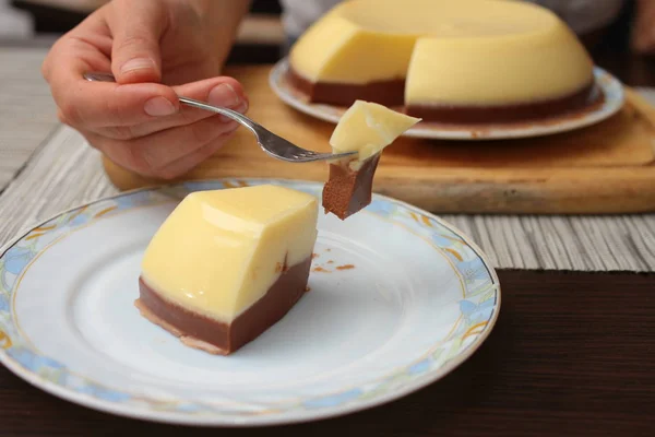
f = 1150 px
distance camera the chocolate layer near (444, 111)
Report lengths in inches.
around 27.1 inches

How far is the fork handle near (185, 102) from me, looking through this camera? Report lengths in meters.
around 0.559 meters

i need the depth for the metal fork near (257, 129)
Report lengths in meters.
around 0.555 meters

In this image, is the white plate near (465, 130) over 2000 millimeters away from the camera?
no

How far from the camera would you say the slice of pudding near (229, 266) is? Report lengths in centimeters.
around 49.9 centimeters

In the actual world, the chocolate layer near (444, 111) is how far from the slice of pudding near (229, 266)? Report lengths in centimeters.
around 23.7 centimeters

